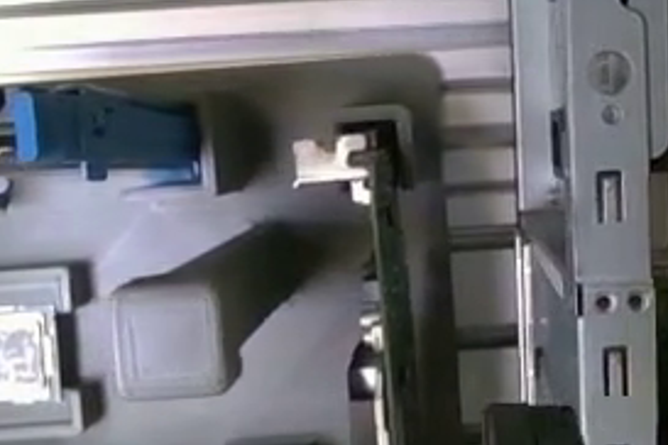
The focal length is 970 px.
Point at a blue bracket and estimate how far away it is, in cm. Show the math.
Location: (99, 130)
Edges: (103, 91), (103, 177)
Size in the image = 177 − 91 = 86 px
Physical size ≈ 2.3 cm
Depth = focal length × physical size ÷ size in the image = 970 × 2.3 ÷ 86 = 25.9 cm
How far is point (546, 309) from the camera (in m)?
0.28
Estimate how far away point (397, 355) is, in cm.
31.5
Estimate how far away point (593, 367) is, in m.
0.21
